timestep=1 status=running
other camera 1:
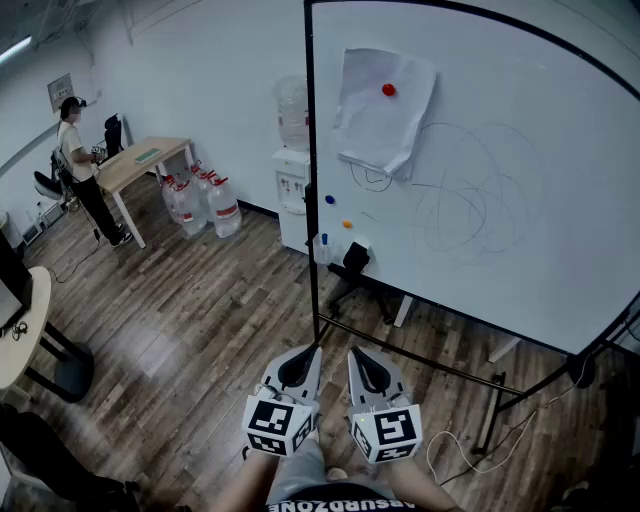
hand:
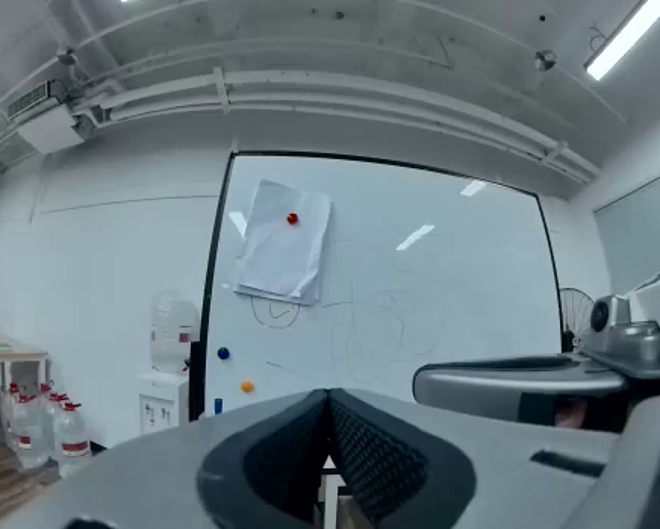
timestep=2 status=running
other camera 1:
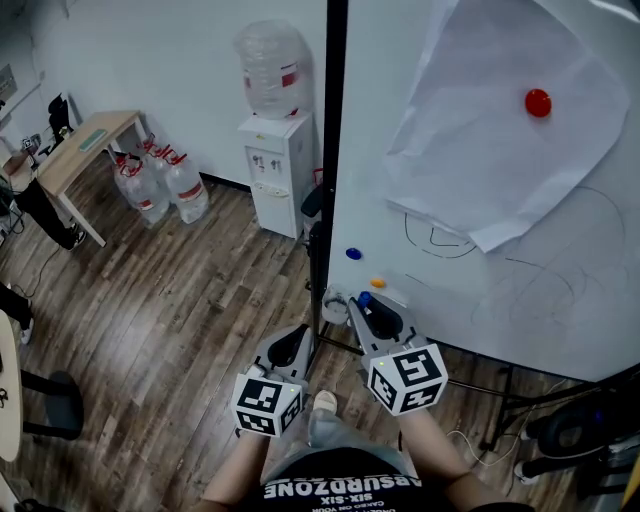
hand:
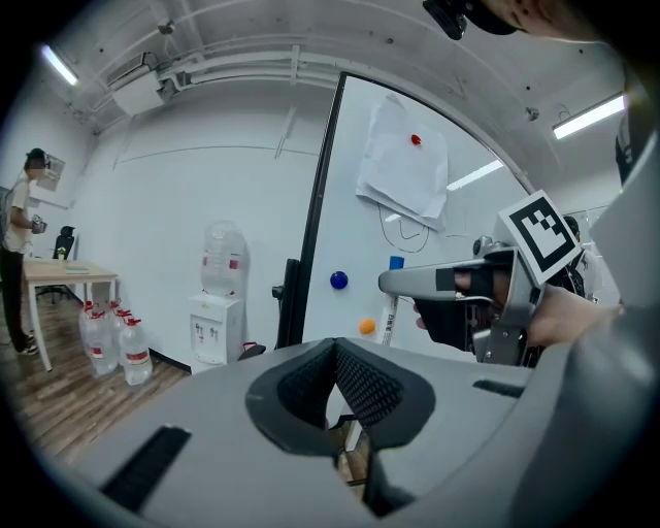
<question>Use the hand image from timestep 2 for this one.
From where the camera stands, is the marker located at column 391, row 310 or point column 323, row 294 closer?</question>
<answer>the marker located at column 391, row 310</answer>
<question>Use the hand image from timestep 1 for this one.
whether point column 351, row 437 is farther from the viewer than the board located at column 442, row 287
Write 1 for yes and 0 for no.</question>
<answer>0</answer>
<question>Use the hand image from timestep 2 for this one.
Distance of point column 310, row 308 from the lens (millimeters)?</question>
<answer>248 mm</answer>
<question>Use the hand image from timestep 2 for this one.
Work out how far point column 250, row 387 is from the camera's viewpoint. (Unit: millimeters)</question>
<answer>44 mm</answer>
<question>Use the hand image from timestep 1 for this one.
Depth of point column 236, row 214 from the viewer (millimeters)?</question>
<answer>599 mm</answer>
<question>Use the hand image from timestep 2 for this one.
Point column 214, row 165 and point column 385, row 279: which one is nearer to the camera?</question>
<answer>point column 385, row 279</answer>
